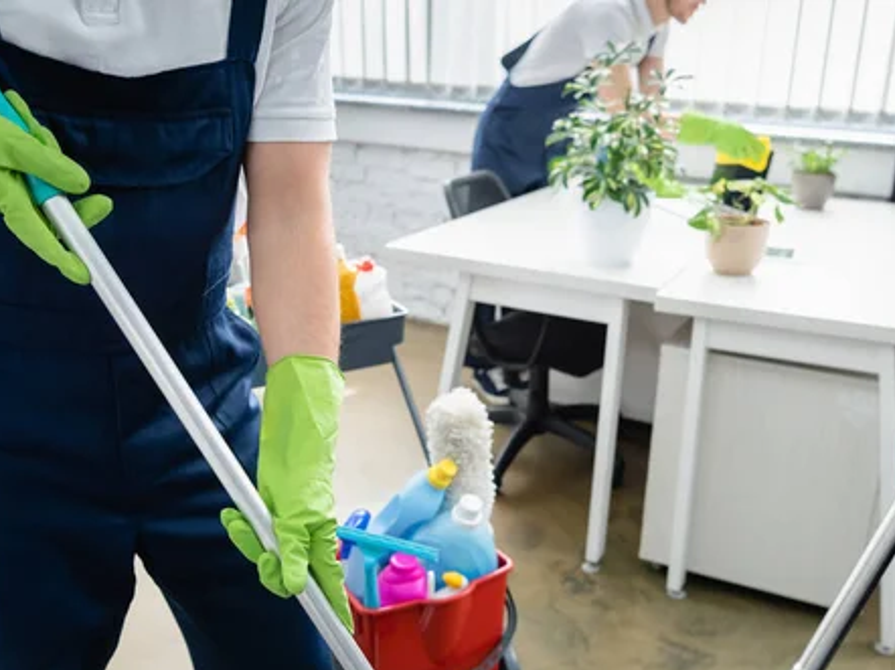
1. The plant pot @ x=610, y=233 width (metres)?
0.13
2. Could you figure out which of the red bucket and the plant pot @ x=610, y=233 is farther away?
plant pot
